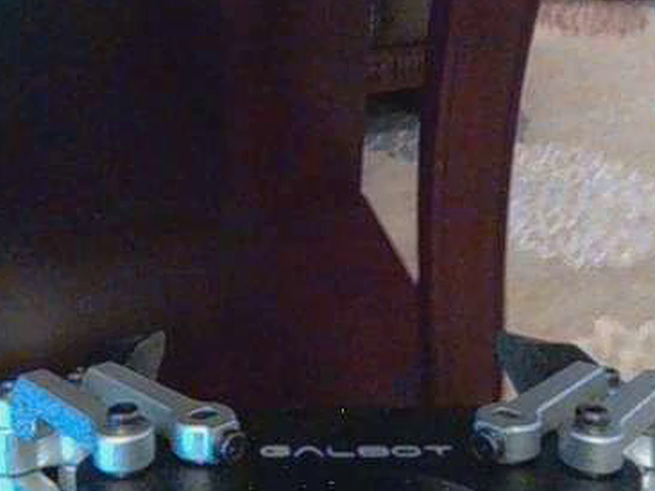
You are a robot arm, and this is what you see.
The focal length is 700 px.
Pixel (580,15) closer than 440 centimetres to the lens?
Yep

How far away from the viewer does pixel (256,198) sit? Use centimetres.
Close to 90.4 centimetres.

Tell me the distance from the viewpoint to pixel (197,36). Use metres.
0.712 metres from the camera.

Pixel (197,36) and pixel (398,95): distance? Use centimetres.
Somewhere around 71.3 centimetres.

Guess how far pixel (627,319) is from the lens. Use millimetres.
Depth: 933 millimetres.

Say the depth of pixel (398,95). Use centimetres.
About 136.5 centimetres.

